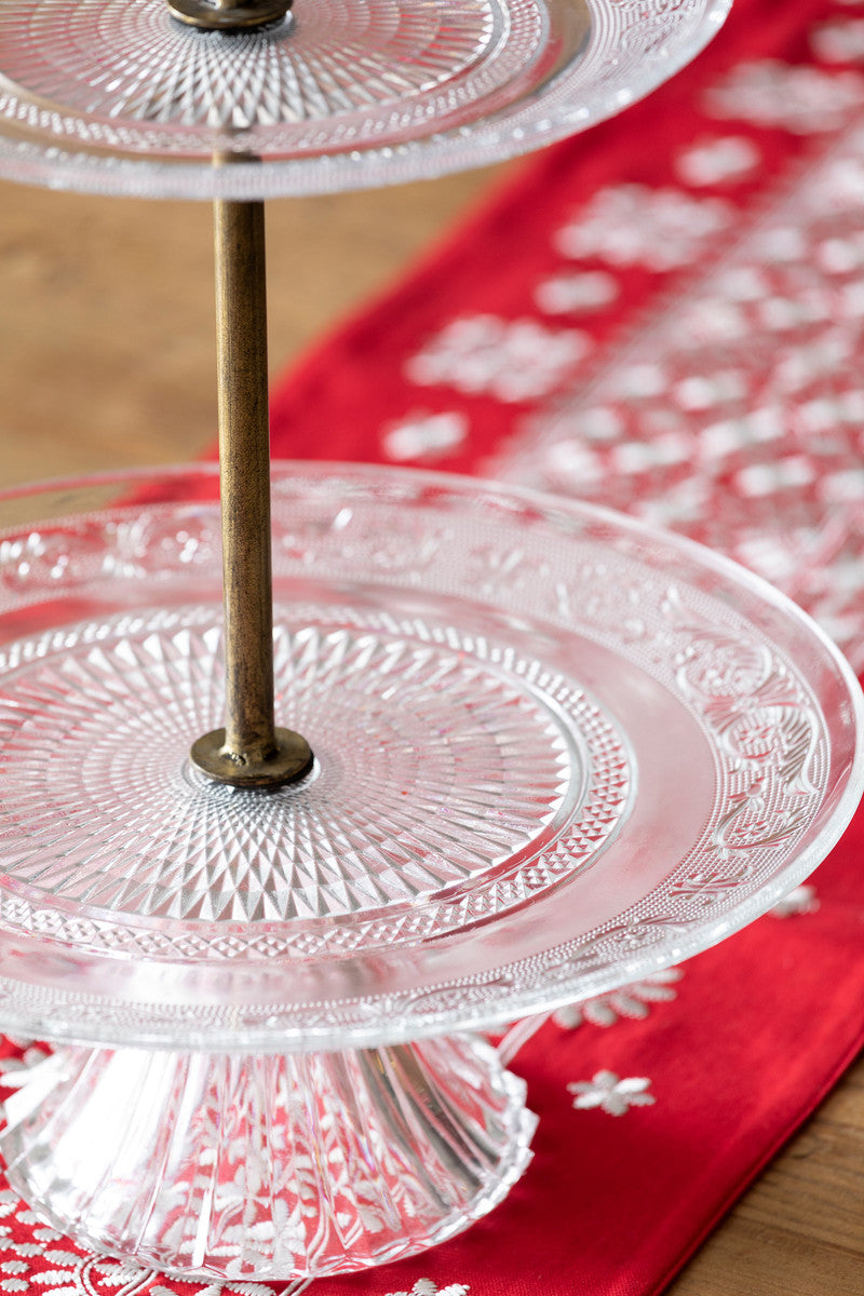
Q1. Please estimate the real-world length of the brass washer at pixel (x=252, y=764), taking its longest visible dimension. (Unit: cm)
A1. around 2.8 cm

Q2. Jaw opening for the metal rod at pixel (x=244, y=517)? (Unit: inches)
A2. I'd say 0.4 in.

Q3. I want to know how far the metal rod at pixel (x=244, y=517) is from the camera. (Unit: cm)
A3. I'd estimate 66.6 cm.

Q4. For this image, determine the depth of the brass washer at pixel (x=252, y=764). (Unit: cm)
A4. Somewhere near 68.8 cm.

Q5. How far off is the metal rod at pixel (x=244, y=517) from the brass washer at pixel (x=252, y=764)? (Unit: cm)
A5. Estimated: 6.2 cm.

